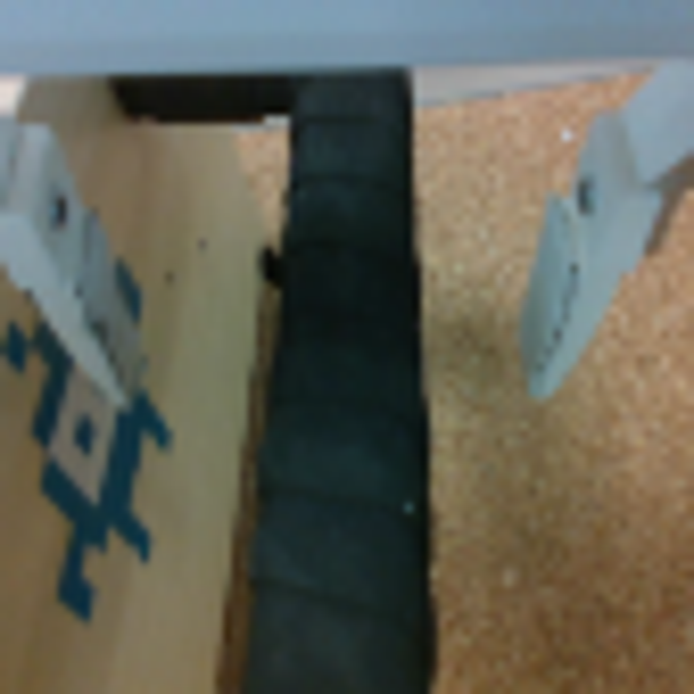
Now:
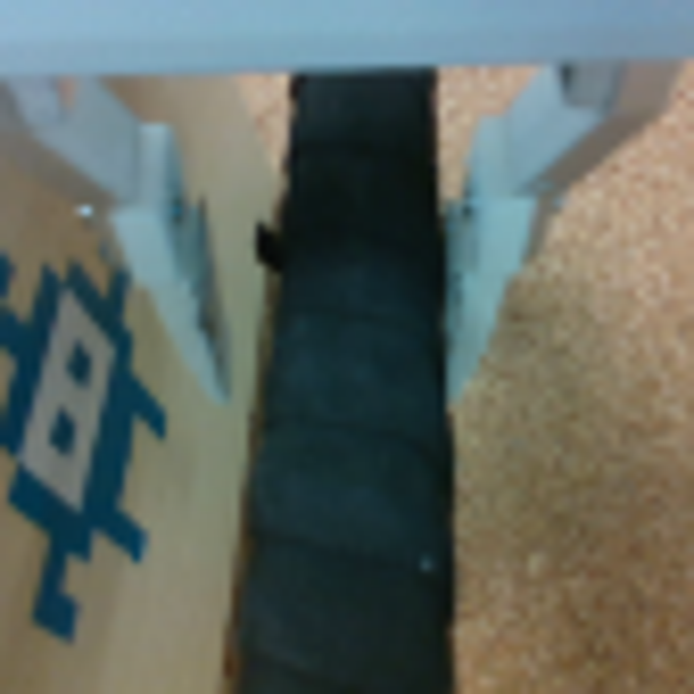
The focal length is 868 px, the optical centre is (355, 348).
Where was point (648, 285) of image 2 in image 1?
[609, 326]
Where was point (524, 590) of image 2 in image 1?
[499, 600]
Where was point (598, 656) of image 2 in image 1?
[566, 660]
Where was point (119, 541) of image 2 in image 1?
[130, 539]
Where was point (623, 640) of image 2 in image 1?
[590, 645]
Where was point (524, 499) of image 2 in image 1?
[498, 519]
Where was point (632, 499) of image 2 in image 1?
[596, 518]
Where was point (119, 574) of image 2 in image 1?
[130, 570]
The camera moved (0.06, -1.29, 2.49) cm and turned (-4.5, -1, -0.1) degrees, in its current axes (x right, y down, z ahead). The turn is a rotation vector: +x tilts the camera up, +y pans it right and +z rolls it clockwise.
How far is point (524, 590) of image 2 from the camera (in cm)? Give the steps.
In image 1: (499, 600)
Lens distortion: small
With the camera's turn undone = (499, 600) rotated by (4.5, 1, 0.1) degrees = (511, 528)
Shift in y = 528 - 590 = -62 px
Pixels from centre = 528 - 348 = 180 px
Depth = (focal length · move down - pixels from centre · move ahead) / shift = (868 · (-1.29) - 180 · 2.49) / (-62) = (-1119.72 - 448.2) / (-62) = -1567.92 / (-62) = 25.3 cm
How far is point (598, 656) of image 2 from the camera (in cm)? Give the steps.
In image 1: (566, 660)
Lens distortion: small
With the camera's turn undone = (566, 660) rotated by (4.5, 1, 0.1) degrees = (576, 587)
Shift in y = 587 - 656 = -69 px
Pixels from centre = 587 - 348 = 239 px
Depth = (focal length · move down - pixels from centre · move ahead) / shift = (868 · (-1.29) - 239 · 2.49) / (-69) = (-1119.72 - 595.11) / (-69) = -1714.83 / (-69) = 24.9 cm
